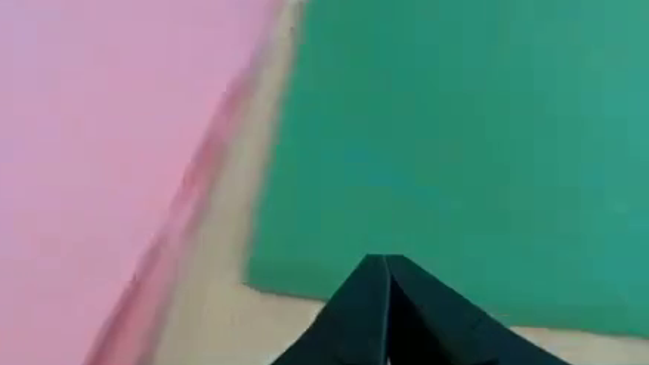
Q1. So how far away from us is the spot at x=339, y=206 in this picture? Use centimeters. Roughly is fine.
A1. 20 centimeters

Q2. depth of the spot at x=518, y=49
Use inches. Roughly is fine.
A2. 10 inches

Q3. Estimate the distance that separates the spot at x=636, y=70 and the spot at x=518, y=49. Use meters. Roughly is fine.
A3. 0.06 meters

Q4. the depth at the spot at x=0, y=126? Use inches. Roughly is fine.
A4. 9 inches

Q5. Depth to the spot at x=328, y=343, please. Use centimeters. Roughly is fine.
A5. 7 centimeters

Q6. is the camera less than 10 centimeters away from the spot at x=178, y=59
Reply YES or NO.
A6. NO

